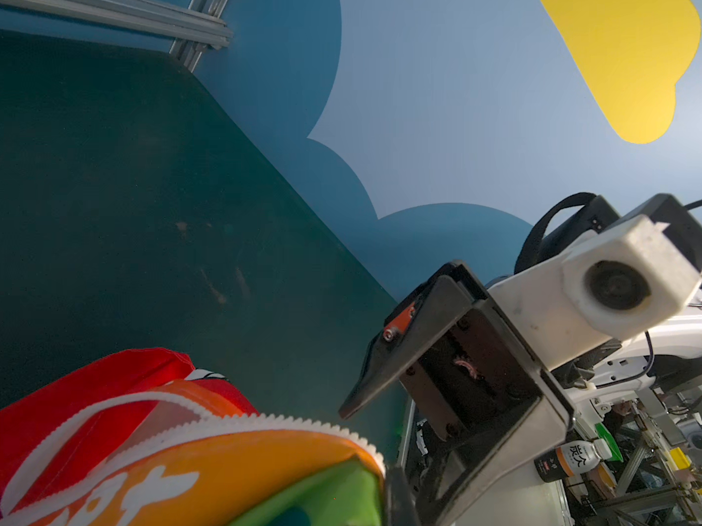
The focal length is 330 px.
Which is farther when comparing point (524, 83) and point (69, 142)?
point (524, 83)

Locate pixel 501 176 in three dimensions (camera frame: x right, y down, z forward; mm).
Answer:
(287, -150, 621)

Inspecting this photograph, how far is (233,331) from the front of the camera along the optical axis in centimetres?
41.6

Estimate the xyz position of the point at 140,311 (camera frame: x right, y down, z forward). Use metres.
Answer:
(-0.213, 0.048, 0.355)

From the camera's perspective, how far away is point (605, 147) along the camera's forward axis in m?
0.552

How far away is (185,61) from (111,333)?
541mm

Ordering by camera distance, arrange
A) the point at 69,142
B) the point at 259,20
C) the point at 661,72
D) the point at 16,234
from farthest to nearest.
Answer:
the point at 259,20
the point at 661,72
the point at 69,142
the point at 16,234

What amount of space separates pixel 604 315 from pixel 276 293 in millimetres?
429

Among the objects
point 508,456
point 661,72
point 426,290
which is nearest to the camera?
point 508,456

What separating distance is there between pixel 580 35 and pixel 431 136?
0.844ft

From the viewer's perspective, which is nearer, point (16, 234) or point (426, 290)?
point (426, 290)

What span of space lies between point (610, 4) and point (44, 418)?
31.06 inches

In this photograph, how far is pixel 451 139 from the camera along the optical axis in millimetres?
623

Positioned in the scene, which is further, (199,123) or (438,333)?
(199,123)

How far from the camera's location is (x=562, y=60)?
1.728 feet

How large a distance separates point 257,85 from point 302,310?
17.37 inches

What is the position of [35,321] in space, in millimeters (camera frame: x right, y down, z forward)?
(-259, 47, 294)

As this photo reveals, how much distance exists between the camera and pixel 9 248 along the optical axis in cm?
31.4

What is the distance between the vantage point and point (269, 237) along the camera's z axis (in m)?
0.564

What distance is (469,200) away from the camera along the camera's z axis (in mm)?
657

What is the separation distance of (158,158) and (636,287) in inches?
21.50

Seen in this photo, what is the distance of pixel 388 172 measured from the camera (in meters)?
0.684

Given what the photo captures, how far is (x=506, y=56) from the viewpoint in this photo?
0.548 meters
